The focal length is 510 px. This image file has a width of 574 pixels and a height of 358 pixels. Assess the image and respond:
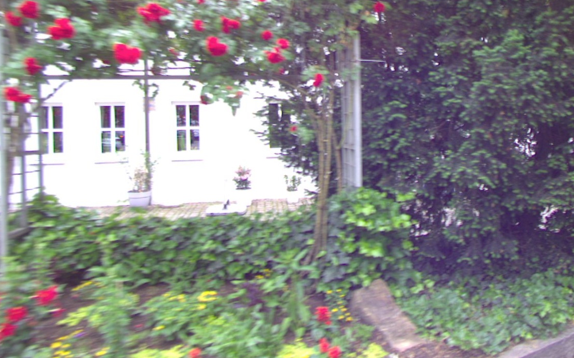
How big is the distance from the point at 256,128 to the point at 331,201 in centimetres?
110

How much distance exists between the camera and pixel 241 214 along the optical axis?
10899 millimetres

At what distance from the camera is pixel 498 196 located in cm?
411

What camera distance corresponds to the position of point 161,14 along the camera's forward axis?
3174 mm

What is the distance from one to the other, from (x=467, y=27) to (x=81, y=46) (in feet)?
8.76

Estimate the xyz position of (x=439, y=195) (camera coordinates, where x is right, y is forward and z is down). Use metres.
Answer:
(1.33, 4.37, 0.14)

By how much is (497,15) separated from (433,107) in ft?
2.75

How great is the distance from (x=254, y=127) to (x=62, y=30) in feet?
9.14

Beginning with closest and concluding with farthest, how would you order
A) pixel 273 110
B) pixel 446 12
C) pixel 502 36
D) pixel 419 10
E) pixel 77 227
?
pixel 502 36 → pixel 419 10 → pixel 446 12 → pixel 273 110 → pixel 77 227

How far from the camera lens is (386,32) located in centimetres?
388

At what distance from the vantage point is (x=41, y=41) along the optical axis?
10.9ft

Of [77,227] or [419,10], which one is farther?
[77,227]

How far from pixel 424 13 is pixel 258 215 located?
723 cm

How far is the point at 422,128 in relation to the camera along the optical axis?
393cm

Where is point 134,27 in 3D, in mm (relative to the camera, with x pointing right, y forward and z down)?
(-948, 3294, -924)

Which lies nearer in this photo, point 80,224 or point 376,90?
point 376,90

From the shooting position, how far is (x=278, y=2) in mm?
3399

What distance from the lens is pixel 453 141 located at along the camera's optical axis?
3.87m

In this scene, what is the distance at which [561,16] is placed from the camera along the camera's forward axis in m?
2.90

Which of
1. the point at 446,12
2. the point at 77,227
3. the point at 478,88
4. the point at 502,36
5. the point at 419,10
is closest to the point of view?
the point at 478,88

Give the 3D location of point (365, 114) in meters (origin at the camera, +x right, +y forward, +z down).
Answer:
(0.61, 3.91, -0.48)

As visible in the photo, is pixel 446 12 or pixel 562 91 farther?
pixel 446 12

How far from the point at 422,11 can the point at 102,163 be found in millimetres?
10230
